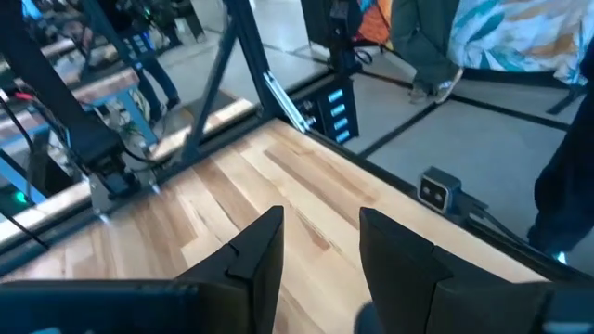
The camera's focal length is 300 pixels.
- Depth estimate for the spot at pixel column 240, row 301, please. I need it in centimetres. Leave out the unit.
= 5.0
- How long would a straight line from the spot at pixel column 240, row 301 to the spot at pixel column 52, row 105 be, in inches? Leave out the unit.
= 23.4
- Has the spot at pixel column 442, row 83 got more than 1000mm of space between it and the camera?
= yes
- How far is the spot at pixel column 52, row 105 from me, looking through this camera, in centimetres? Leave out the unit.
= 48.1
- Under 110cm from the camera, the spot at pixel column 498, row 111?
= no
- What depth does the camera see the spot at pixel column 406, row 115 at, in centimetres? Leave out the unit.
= 217.1
